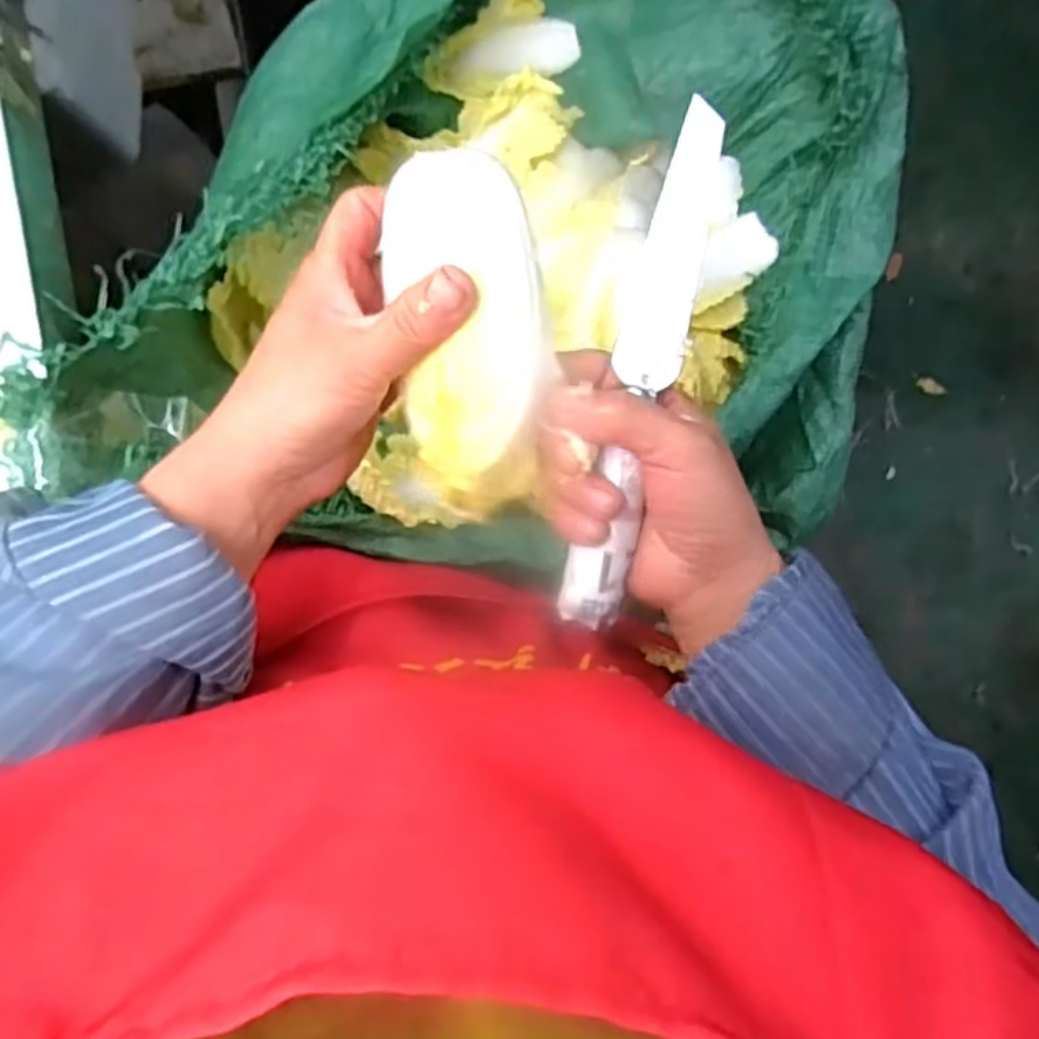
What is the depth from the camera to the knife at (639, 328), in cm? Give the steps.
Edges: (701, 96), (585, 627)
Actual size across the view ≈ 22.2 cm
Size in the image = √((701 − 585)² + (627 − 96)²) = 544 px
Focal length ≈ 830 px
Distance from the camera = focal length × actual size / size in the image = 830 × 22.2 / 544 = 33.9 cm
